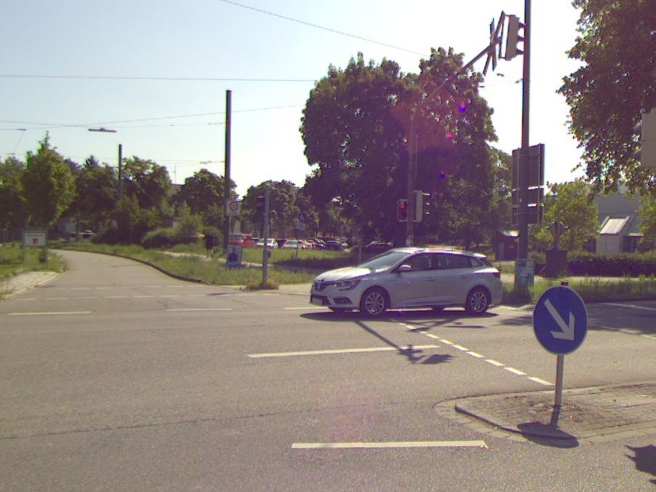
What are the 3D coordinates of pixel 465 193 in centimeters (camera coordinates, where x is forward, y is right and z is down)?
(4262, 831, -301)

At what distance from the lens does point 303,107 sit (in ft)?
146

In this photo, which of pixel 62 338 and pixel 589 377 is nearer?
pixel 589 377

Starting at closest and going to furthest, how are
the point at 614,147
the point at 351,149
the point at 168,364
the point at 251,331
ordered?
the point at 168,364
the point at 251,331
the point at 614,147
the point at 351,149

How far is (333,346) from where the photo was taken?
388 inches

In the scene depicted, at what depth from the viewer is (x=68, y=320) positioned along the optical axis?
1276 centimetres

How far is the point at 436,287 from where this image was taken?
1578 centimetres

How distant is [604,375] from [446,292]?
8284mm

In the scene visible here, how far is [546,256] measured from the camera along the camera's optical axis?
125 feet

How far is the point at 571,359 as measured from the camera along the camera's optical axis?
29.4 feet

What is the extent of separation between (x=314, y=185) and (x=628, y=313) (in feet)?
92.1

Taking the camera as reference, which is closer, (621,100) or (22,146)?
(621,100)

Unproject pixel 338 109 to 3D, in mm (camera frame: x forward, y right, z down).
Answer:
(40915, 702, -7404)

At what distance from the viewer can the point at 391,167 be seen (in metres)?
41.9

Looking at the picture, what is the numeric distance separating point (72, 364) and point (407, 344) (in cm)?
421

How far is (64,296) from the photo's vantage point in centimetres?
1707

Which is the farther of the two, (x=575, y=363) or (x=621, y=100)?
(x=621, y=100)

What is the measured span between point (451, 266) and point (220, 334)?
21.9 ft

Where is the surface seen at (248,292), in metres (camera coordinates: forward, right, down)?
(19.51, -2.04, 1.18)

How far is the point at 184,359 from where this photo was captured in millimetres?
8630

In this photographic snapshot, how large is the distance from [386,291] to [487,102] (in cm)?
3304

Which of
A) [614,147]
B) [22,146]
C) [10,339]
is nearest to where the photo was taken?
[10,339]

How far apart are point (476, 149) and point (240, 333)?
33.2 meters
